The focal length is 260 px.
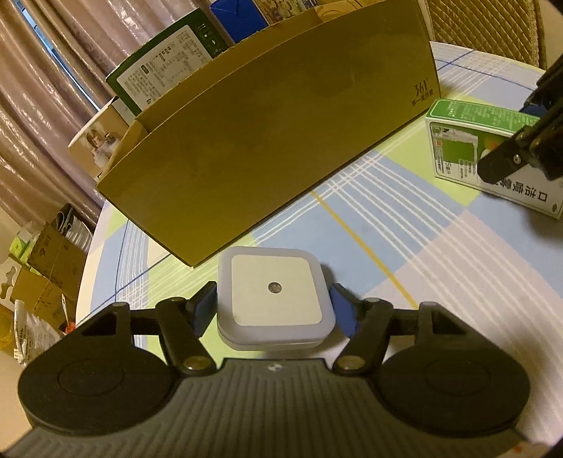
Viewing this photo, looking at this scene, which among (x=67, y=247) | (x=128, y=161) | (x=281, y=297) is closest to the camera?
(x=281, y=297)

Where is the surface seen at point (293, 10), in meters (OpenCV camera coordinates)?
(0.042, -0.460, 0.427)

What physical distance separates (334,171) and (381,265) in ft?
0.384

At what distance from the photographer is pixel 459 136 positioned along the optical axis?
0.137 meters

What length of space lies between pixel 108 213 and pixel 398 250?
602mm

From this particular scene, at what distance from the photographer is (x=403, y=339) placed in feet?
0.416

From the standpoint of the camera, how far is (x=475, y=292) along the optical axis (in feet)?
0.382

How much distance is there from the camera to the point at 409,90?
211 millimetres

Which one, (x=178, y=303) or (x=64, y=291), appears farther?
(x=64, y=291)

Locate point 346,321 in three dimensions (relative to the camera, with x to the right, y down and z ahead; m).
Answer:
(0.033, 0.045, 0.114)

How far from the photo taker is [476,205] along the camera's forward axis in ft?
0.483

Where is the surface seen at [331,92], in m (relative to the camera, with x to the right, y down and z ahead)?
(0.047, -0.107, 0.191)

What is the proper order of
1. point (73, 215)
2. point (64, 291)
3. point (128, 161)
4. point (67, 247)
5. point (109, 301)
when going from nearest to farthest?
point (128, 161), point (109, 301), point (64, 291), point (67, 247), point (73, 215)

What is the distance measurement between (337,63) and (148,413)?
22.9 cm

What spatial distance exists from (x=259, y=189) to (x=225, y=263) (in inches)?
3.84

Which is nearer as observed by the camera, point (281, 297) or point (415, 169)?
point (281, 297)

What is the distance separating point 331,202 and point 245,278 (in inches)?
4.59

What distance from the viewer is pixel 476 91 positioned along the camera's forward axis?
0.213 m

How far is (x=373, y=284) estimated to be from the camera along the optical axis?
15.9cm

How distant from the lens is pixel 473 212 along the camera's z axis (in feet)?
0.480

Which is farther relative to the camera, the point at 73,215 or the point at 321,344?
the point at 73,215

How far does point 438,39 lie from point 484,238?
910 millimetres

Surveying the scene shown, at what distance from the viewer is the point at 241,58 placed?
32.9 centimetres
